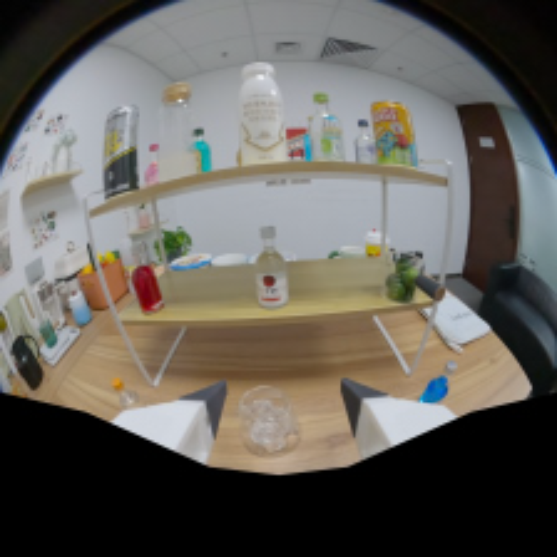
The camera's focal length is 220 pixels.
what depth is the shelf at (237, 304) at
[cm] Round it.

~29 cm.

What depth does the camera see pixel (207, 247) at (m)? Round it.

~2.13 m.

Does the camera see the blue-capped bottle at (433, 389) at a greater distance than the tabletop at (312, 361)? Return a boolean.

False

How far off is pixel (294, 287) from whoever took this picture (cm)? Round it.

~33 cm.

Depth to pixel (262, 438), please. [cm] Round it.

~21 cm.

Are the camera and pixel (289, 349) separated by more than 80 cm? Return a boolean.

False

